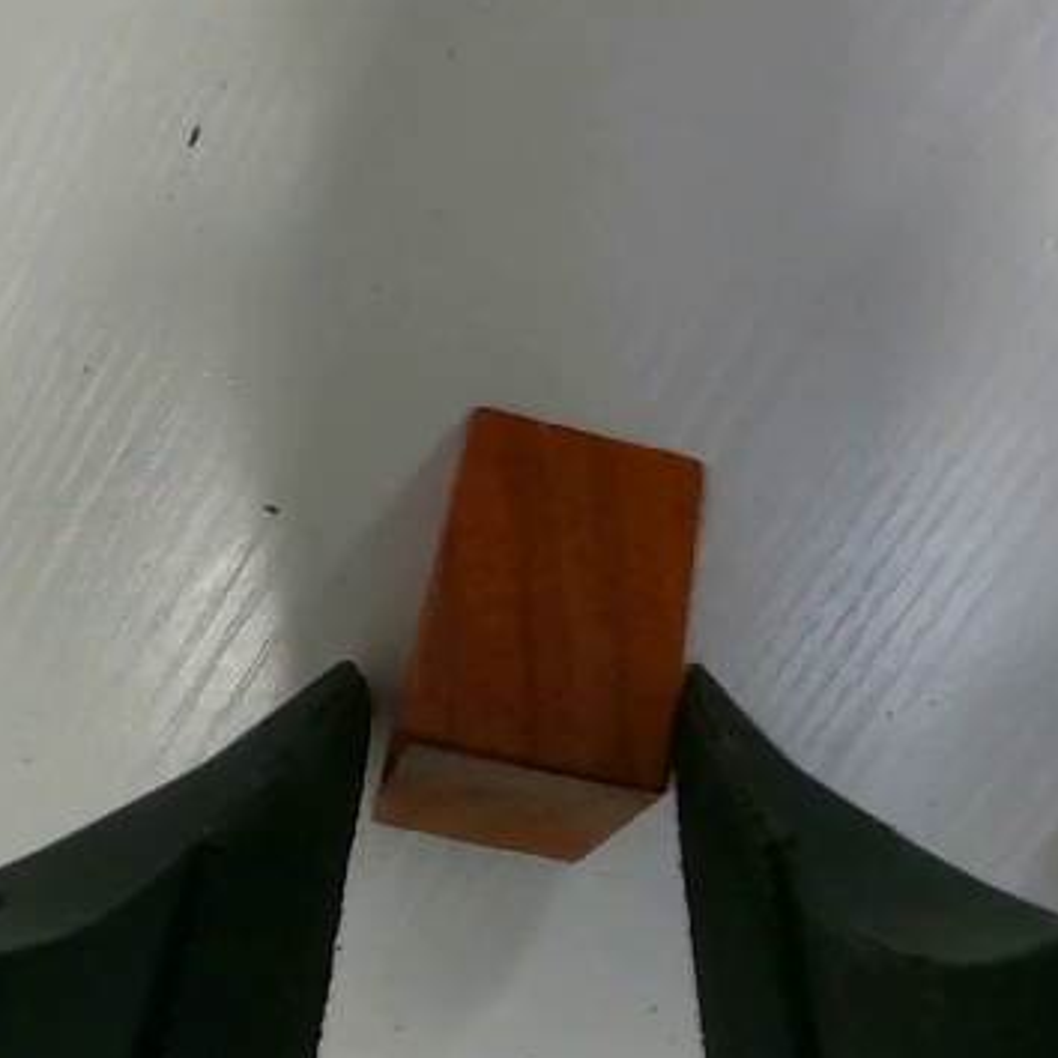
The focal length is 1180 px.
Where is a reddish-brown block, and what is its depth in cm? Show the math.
Location: (545, 670)
Opposite edges: (422, 612), (684, 675)
Apparent size = √((684 − 422)² + (675 − 612)²) = 269 px
True size ≈ 3.0 cm
Depth = focal length × true size ÷ apparent size = 1180 × 3.0 ÷ 269 = 13.2 cm
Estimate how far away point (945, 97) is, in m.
0.130
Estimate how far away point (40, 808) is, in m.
0.155
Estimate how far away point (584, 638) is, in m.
0.130
